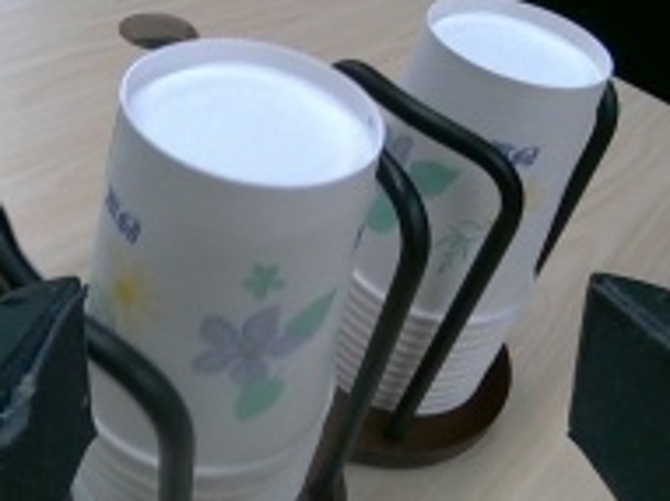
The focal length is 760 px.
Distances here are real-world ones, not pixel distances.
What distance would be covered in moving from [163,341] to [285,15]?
41.1 centimetres

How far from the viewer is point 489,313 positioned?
0.25m

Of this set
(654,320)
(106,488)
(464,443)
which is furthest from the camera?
(464,443)

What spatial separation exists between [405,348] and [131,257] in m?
0.12

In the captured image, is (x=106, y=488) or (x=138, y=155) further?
(x=106, y=488)

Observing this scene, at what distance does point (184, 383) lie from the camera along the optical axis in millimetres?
161

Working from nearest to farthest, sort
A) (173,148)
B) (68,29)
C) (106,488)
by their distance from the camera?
(173,148) < (106,488) < (68,29)

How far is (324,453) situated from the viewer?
25.0cm

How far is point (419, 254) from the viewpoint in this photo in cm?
17.9

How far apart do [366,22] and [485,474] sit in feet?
1.18

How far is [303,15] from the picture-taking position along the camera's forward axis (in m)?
0.53

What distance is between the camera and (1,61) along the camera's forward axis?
1.327ft

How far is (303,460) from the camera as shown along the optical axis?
205 millimetres

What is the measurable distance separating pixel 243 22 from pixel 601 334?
446 millimetres

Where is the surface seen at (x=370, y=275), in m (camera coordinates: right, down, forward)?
(0.010, 0.008, 0.245)

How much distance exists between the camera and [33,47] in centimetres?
42.2

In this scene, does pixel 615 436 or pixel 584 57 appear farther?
pixel 584 57

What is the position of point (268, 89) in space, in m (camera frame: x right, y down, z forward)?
(-0.015, -0.034, 0.164)

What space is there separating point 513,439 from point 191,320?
0.18 metres

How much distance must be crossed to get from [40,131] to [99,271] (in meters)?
0.23

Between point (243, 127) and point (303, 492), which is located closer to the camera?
point (243, 127)

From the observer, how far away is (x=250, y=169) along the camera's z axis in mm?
139

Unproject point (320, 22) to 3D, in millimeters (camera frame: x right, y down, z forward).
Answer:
(-11, -156, 528)
